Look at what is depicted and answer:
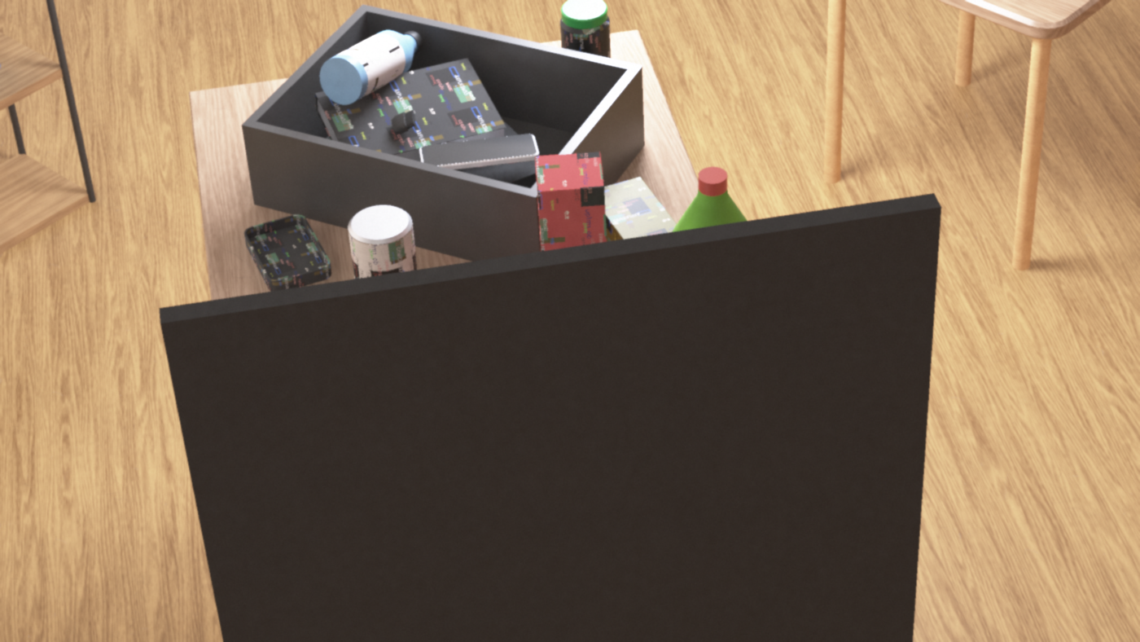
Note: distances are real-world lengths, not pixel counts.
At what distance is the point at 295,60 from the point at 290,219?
151.6 centimetres

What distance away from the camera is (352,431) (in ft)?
6.419

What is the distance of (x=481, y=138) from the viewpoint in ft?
9.606

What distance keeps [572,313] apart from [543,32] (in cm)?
253.6

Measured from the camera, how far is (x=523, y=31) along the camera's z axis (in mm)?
4409

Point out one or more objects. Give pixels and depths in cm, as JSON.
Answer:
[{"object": "bottle", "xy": [369, 65], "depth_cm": 290.9}, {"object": "book", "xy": [434, 104], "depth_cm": 295.1}]

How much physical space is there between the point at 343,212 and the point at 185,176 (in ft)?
4.164

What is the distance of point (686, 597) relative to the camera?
7.057 ft

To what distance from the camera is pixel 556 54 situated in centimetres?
297.3

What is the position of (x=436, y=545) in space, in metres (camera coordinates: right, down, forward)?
(-0.116, 0.195, 2.054)

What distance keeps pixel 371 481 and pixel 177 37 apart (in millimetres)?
2607

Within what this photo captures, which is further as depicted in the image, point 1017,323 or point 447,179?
point 1017,323

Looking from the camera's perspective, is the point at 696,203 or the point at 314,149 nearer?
the point at 696,203

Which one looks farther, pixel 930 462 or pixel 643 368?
pixel 930 462

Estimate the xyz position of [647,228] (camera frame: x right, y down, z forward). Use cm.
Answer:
(9.1, -10.8, 276.0)

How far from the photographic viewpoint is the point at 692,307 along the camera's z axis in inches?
76.45

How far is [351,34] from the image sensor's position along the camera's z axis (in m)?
3.049

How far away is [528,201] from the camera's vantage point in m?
2.741
